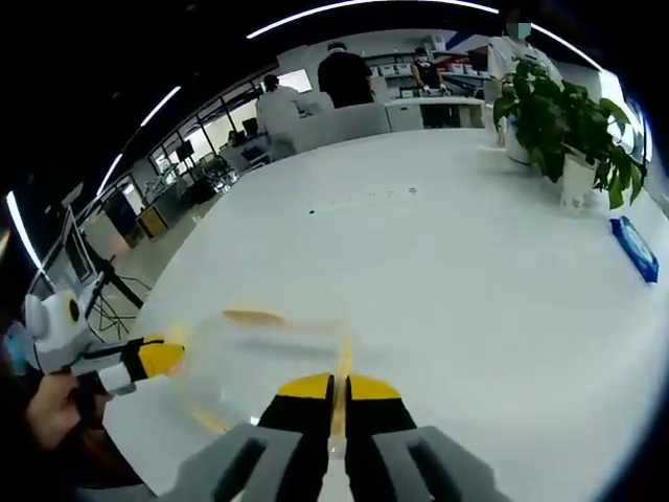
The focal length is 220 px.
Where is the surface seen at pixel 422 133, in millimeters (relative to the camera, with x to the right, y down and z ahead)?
(354, -535, 717)

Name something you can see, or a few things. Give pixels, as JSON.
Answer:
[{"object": "potted plant", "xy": [559, 131]}]

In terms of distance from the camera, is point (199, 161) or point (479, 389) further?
point (199, 161)

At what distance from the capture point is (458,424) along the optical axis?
0.127m

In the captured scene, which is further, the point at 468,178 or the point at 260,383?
the point at 468,178

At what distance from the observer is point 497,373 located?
14.3 cm

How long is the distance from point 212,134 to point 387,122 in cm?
481.4

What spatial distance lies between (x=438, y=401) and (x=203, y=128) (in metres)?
5.606

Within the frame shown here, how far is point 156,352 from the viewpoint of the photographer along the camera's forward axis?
137 millimetres

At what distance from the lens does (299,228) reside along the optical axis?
1.344ft

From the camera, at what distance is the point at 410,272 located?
0.261m

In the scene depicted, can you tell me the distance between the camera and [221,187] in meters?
3.660

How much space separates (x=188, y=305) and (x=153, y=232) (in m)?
4.612

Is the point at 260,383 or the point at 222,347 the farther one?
the point at 222,347

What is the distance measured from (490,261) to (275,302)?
0.293 metres

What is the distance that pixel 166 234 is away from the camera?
3083mm

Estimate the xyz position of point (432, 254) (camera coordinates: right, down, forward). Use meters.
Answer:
(0.128, -0.014, 0.270)

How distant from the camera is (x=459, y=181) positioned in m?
0.382
